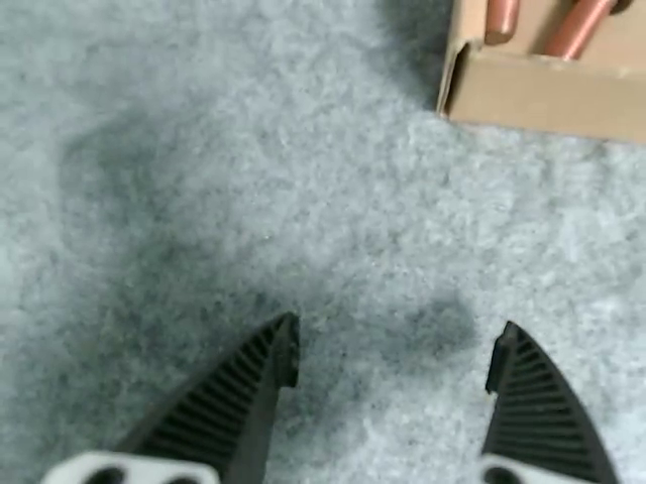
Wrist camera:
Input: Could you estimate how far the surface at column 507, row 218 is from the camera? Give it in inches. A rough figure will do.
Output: Close to 7 inches.
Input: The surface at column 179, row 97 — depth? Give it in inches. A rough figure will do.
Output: Estimated at 7 inches.
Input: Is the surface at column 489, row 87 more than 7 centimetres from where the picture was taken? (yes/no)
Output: Yes
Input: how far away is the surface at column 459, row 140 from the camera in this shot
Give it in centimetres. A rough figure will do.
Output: It's 17 centimetres away.
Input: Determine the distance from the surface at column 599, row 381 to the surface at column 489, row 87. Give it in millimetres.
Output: Approximately 105 millimetres.
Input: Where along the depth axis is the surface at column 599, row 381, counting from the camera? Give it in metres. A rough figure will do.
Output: Around 0.15 metres.
